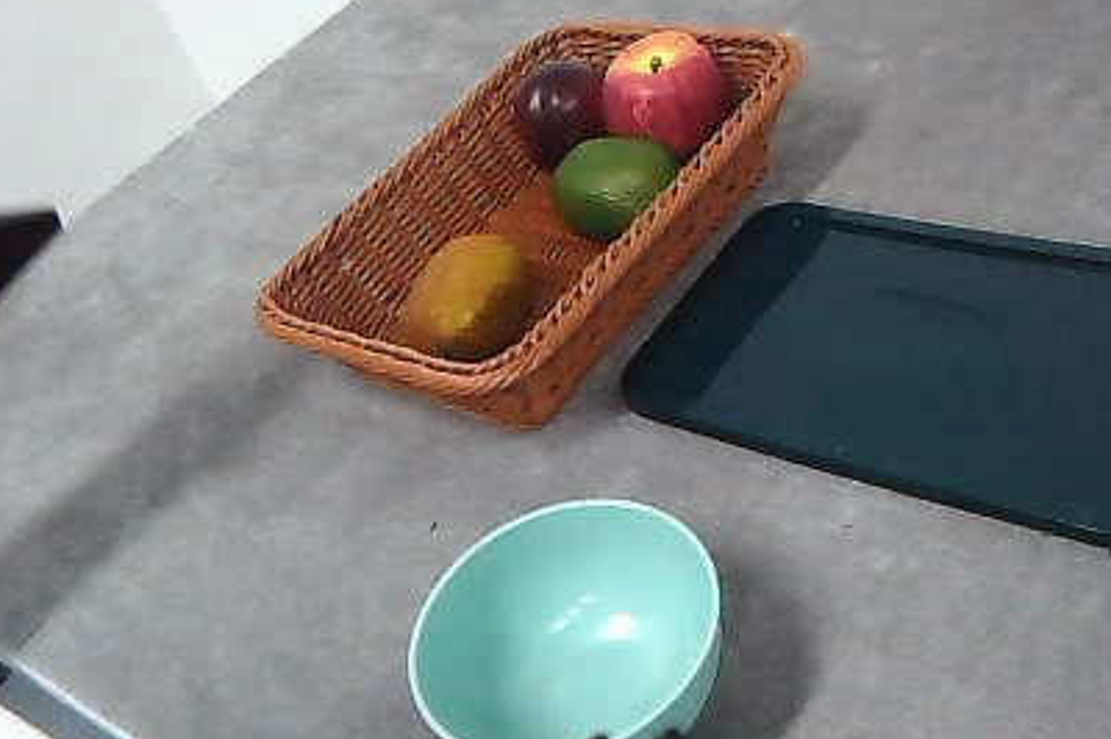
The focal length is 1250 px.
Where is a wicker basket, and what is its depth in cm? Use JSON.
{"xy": [470, 179], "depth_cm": 73.0}
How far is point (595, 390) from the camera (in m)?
0.626
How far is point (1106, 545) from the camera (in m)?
0.481
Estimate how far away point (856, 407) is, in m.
0.563
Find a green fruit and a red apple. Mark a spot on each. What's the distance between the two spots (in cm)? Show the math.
Green fruit: at (604, 184), depth ≈ 65.3 cm
Red apple: at (667, 90), depth ≈ 66.7 cm
Difference in the image plane ≈ 6.3 cm
Depth difference = 66.7 - 65.3 = 1.4 cm
Distance = sqrt(difference in the image plane^2 + depth difference^2) = sqrt(6.3^2 + 1.4^2) = 6.5 cm
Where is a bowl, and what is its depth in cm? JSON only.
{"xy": [567, 632], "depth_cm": 49.8}
